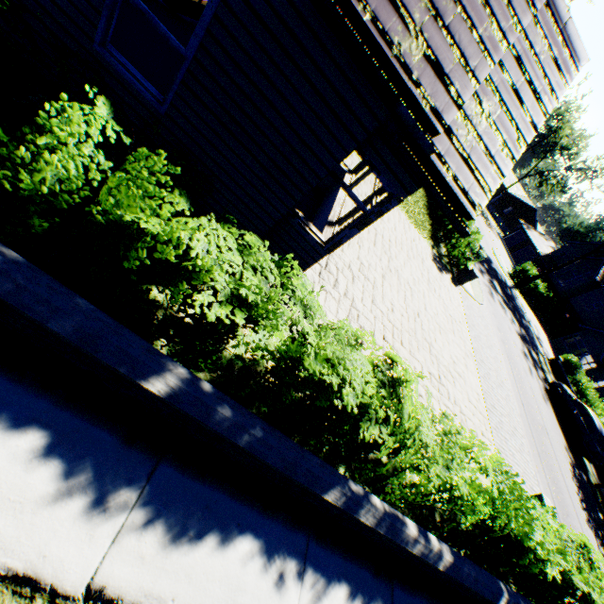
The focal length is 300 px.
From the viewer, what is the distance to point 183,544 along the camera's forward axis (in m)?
2.94

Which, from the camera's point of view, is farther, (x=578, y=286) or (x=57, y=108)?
(x=578, y=286)

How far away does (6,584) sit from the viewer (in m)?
2.14

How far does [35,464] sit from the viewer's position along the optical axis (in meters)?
2.49

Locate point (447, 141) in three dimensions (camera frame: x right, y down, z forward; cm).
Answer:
(182, -201, 377)

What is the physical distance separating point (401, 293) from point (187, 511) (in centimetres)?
852

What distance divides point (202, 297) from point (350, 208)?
864 centimetres

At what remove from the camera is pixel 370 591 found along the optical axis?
4.14 metres

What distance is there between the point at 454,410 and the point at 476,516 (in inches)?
186

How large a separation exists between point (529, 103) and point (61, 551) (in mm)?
7243

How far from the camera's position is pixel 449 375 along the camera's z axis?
381 inches

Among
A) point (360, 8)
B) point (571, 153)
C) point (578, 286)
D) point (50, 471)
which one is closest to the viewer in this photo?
point (50, 471)

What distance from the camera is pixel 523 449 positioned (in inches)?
446

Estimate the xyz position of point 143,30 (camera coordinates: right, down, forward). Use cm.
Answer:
(-335, -574, 639)

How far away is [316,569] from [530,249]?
5874 cm

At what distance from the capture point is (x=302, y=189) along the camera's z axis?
4355 mm

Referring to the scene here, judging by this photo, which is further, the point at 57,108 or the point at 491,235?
the point at 491,235

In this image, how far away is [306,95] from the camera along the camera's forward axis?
11.8 ft

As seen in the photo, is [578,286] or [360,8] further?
[578,286]

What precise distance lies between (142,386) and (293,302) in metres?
1.59

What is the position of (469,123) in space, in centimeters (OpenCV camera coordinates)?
(215, -230, 388)

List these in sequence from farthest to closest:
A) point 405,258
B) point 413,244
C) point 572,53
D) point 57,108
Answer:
point 413,244 > point 405,258 > point 572,53 > point 57,108

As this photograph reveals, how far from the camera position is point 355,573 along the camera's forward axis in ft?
13.4
